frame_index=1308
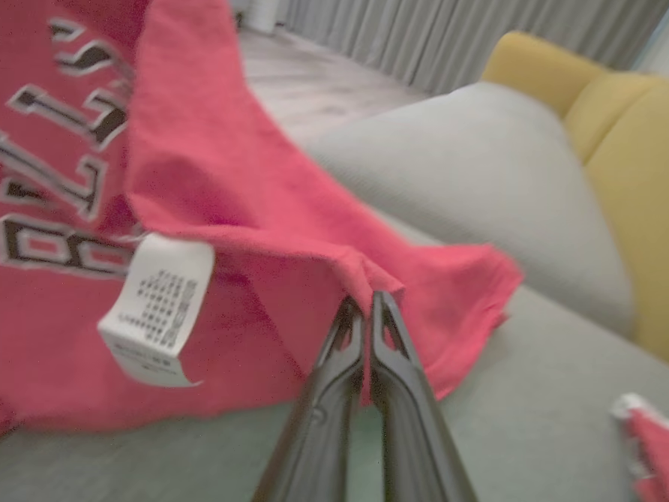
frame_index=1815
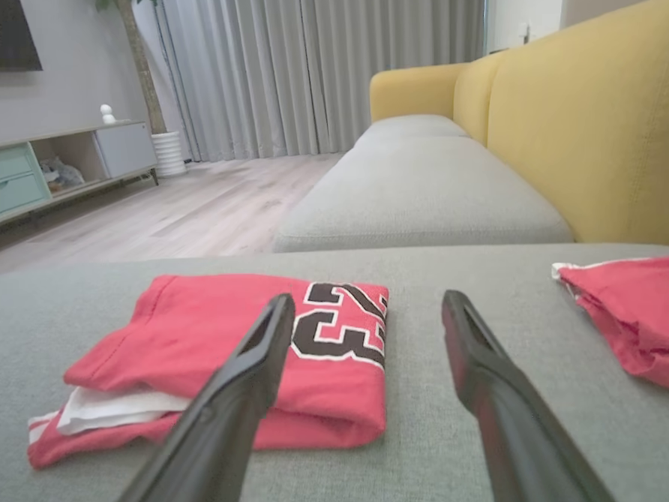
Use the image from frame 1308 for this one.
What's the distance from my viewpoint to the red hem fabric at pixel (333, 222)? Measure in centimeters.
About 19.0 centimetres
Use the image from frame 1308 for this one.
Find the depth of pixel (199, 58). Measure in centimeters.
About 17.0 centimetres
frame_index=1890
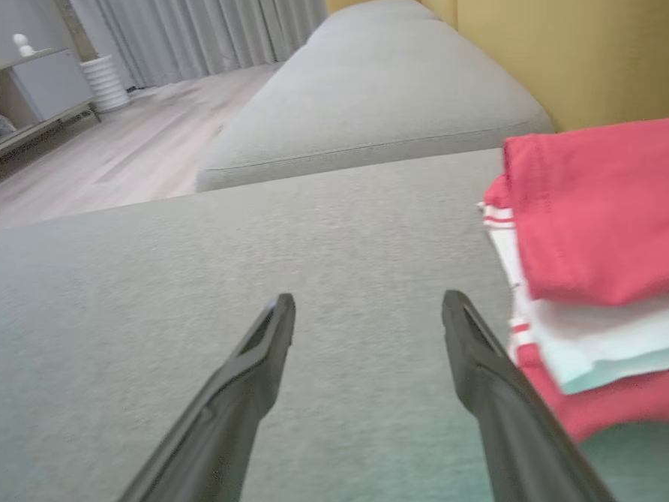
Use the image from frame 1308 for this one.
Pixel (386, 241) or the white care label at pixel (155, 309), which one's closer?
The white care label at pixel (155, 309)
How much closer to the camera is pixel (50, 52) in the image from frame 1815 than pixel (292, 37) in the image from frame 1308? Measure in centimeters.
86.7 centimetres
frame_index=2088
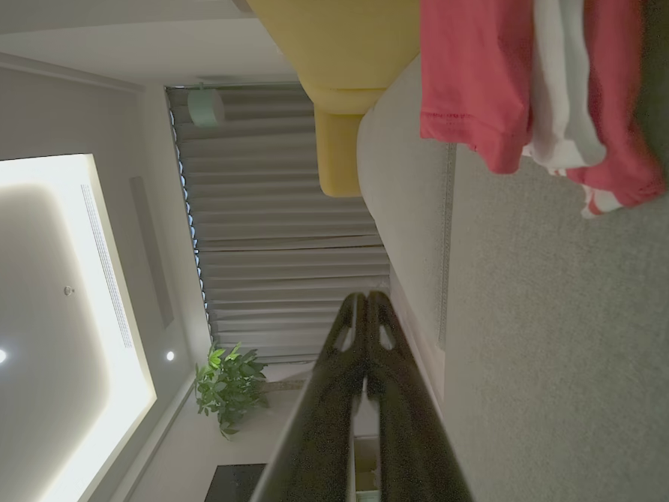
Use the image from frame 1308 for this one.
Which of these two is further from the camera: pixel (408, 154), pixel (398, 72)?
Pixel (398, 72)
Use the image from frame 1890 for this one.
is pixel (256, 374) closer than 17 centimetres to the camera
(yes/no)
Yes
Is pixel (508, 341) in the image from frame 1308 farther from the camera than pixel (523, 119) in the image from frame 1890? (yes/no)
No
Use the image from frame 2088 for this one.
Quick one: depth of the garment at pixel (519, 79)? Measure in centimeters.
About 14.4 centimetres
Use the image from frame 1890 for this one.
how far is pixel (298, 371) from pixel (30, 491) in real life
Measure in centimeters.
About 12.3 centimetres
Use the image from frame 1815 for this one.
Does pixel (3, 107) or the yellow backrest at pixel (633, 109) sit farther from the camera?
Pixel (3, 107)
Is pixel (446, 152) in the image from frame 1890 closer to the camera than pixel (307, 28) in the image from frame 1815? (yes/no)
Yes
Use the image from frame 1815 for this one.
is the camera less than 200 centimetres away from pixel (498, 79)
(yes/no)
Yes
